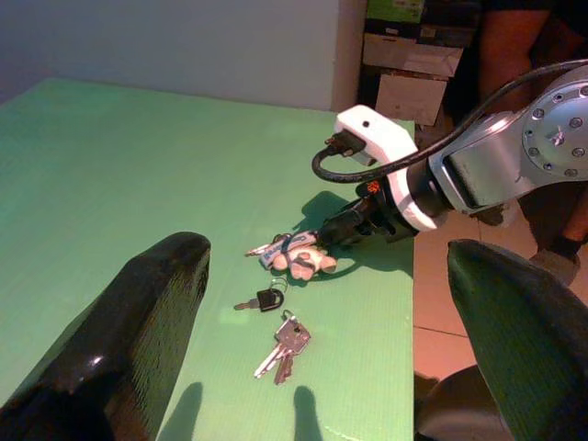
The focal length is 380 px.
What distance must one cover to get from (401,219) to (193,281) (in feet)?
0.78

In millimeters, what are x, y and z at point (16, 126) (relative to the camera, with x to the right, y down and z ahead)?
(-368, -124, 480)

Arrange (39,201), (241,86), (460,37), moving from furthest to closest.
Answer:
(460,37) → (241,86) → (39,201)

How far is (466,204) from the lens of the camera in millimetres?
265

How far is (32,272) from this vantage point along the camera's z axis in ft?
1.05

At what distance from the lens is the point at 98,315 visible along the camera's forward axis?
0.204 feet

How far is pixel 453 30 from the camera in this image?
1053 millimetres

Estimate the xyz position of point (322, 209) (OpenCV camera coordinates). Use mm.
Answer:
(25, -12, 393)

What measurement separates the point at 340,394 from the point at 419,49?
1.11 metres

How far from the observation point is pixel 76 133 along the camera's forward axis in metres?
0.47

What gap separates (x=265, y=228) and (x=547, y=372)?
311 millimetres

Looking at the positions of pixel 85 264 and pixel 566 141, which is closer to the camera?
pixel 566 141

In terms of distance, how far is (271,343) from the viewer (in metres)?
0.28

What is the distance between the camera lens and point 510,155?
23.1cm

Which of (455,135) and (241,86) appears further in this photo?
(241,86)

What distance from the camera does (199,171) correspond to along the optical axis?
424 mm

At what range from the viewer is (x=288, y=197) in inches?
15.74

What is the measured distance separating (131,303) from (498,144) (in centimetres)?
23.5

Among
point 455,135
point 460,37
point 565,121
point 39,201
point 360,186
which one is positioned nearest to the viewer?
point 565,121

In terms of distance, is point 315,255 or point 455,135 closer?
point 455,135

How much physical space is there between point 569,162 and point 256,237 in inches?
9.73

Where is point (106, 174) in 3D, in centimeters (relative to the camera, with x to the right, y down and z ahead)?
(-21.8, -5.4, 41.7)

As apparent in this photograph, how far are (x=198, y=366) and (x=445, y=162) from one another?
228 millimetres
